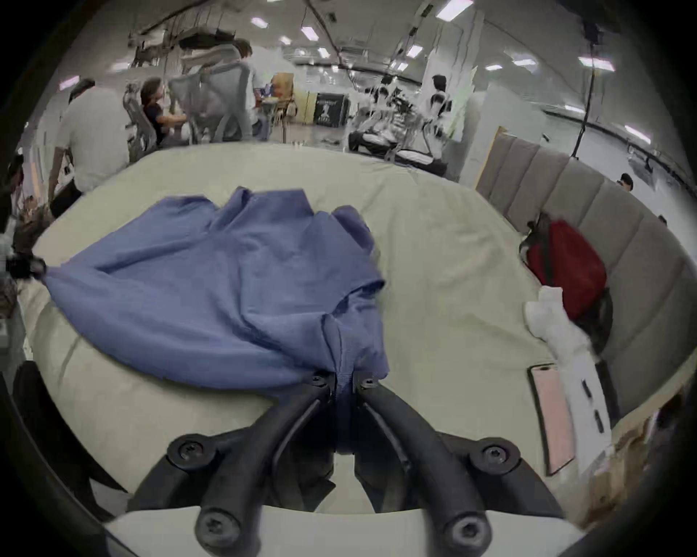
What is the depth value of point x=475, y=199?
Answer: Around 0.687 m.
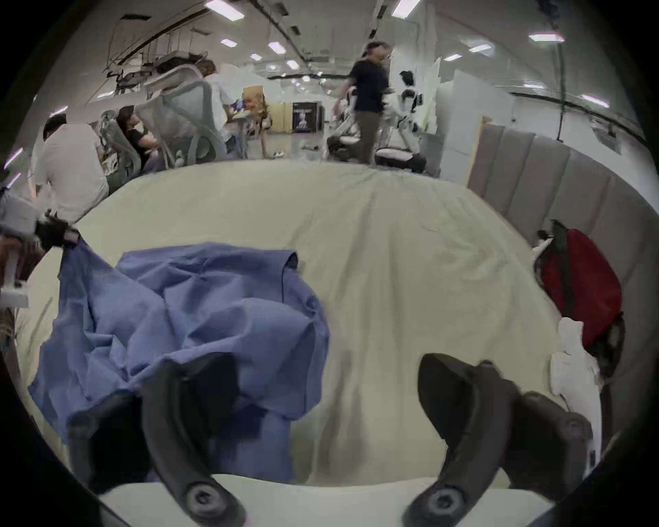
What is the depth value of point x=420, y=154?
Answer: Around 2.231 m.
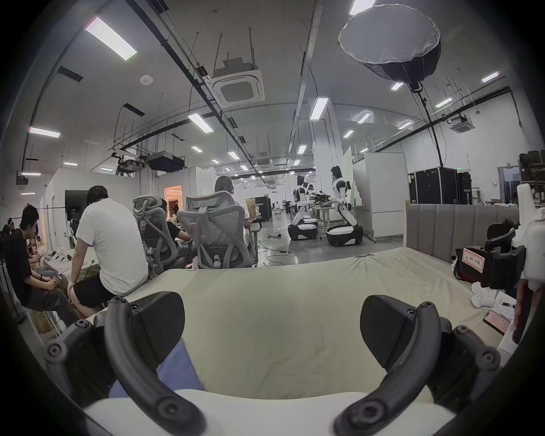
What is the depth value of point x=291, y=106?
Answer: Around 5.421 m.
